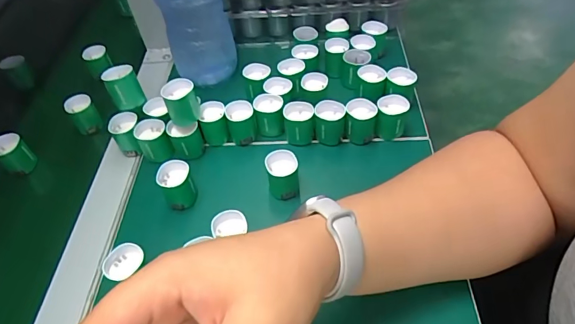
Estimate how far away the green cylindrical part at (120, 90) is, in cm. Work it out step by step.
Edge pixels: (113, 66), (134, 109)
Real size ≈ 4.8 cm
Apparent size = √((134 − 113)² + (109 − 66)²) = 48 px
Focal length ≈ 400 px
Depth = focal length × real size / apparent size = 400 × 4.8 / 48 = 40.0 cm
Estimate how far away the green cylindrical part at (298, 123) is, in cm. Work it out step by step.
Edge pixels: (298, 101), (298, 145)
Real size ≈ 4.5 cm
Apparent size = 145 − 101 = 44 px
Depth = focal length × real size / apparent size = 400 × 4.5 / 44 = 40.9 cm
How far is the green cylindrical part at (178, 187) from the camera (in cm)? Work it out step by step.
Edge pixels: (168, 160), (183, 210)
Real size ≈ 4.7 cm
Apparent size = √((183 − 168)² + (210 − 160)²) = 52 px
Depth = focal length × real size / apparent size = 400 × 4.7 / 52 = 36.2 cm
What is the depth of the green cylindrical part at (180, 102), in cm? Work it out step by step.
Edge pixels: (172, 79), (192, 124)
Real size ≈ 4.7 cm
Apparent size = √((192 − 172)² + (124 − 79)²) = 49 px
Depth = focal length × real size / apparent size = 400 × 4.7 / 49 = 38.4 cm
